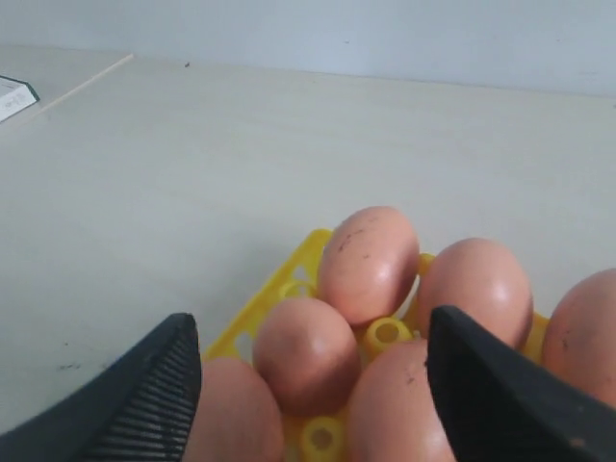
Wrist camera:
**So how far away from us is the tray at (x=290, y=279) in this picture in centimeters? Round it.**
24

**So how far away from us is point (x=197, y=397) in this picture in centimeters? Round it.**
12

**So how far away from us is point (x=280, y=362) in this picture in centimeters? Round it.**
17

**So how far away from us is point (x=577, y=399) in this picture in centimeters? Round it.**
8

**So how far away from us is point (x=343, y=336) in this picture in centimeters? Round it.**
18

**So how far away from us is point (x=383, y=425) in this picture in centimeters? Round it.**
14

